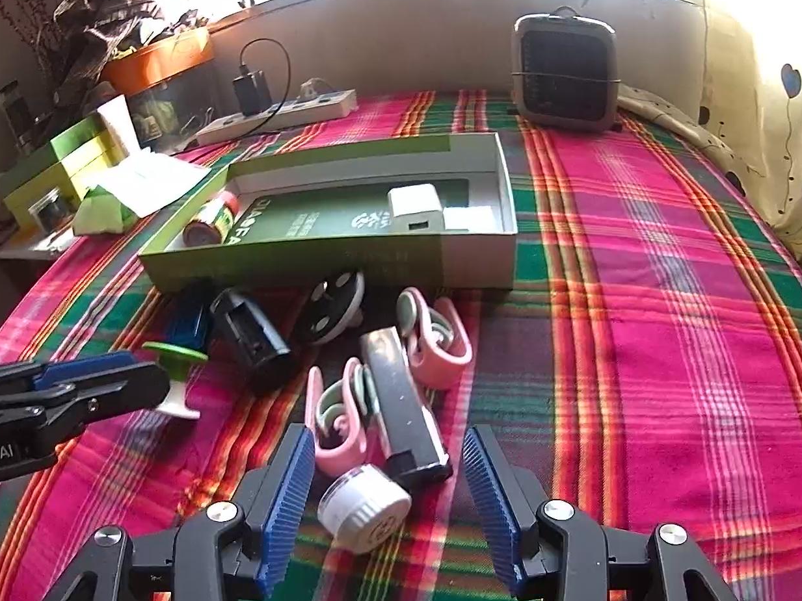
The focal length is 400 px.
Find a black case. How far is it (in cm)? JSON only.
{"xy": [252, 343], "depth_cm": 18.0}
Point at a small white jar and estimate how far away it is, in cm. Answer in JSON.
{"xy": [366, 505], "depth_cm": 11.4}
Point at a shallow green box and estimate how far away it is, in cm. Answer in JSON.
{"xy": [473, 252], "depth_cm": 19.3}
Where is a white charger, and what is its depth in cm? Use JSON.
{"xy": [416, 203], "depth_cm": 24.0}
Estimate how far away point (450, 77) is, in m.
0.55
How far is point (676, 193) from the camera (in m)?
0.26
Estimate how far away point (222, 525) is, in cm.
7.1
